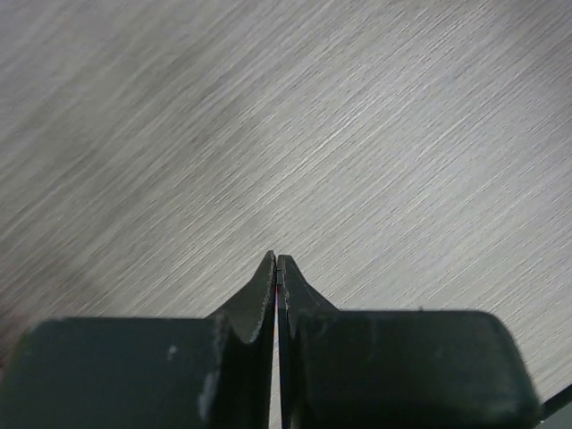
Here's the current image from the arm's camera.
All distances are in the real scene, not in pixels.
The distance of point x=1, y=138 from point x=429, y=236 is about 0.301m.
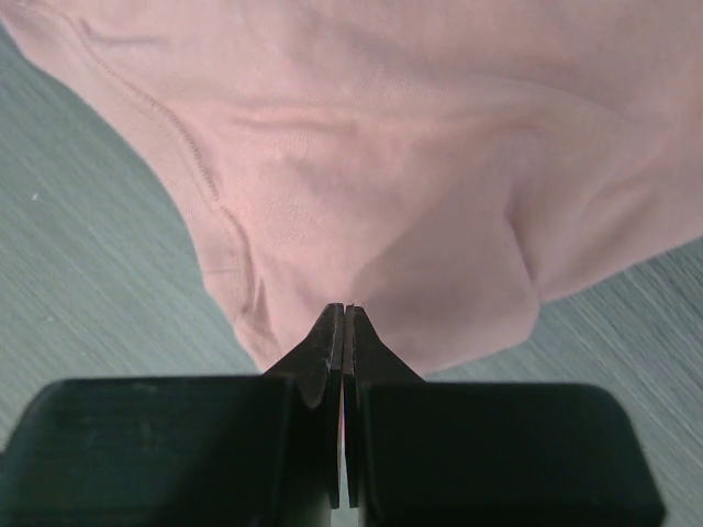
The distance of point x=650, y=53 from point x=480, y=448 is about 0.147m.
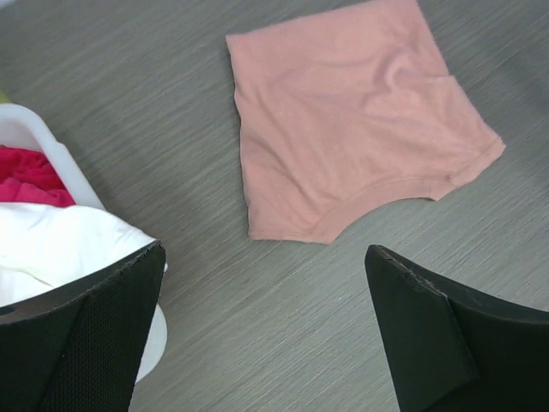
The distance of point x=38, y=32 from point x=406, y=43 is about 0.448m.
